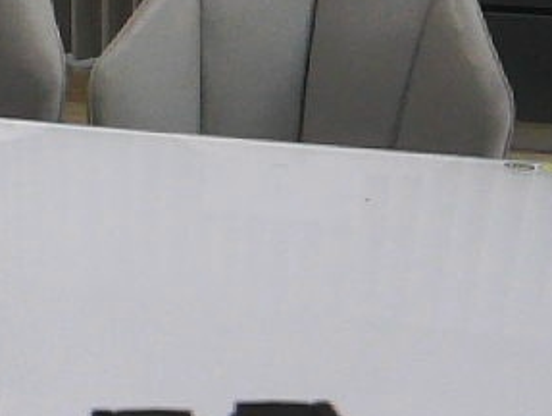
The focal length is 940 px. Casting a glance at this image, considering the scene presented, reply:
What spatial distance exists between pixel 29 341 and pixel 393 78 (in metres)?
0.696

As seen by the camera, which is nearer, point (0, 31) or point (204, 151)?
point (204, 151)

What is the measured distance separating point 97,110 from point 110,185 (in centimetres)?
35.5

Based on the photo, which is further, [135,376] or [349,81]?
[349,81]

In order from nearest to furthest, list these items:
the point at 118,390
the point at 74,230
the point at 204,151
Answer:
the point at 118,390
the point at 74,230
the point at 204,151

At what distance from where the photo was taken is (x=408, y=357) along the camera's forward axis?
535 millimetres

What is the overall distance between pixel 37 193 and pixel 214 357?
27.4 cm

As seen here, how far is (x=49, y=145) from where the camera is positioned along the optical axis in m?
0.833

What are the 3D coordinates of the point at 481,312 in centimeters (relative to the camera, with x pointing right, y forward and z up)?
(12.5, 59.2, -6.4)

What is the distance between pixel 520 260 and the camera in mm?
667

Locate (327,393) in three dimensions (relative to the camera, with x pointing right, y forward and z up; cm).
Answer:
(2.7, 49.3, -9.6)

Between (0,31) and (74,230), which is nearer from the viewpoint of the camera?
(74,230)

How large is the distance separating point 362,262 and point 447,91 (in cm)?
45.9

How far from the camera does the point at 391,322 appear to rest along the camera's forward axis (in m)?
0.569

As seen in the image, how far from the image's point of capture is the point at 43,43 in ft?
3.533

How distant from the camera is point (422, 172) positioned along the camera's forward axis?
0.825 meters

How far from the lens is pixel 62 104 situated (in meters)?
1.083

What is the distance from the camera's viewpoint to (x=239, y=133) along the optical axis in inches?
45.63

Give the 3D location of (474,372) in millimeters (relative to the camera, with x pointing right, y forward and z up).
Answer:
(106, 525, -89)

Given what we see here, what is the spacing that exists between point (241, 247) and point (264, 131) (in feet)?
1.719

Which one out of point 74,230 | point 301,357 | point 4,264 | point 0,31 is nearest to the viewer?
point 301,357

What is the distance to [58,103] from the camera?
3.528 ft

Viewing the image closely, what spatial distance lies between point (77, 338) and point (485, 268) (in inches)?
11.21
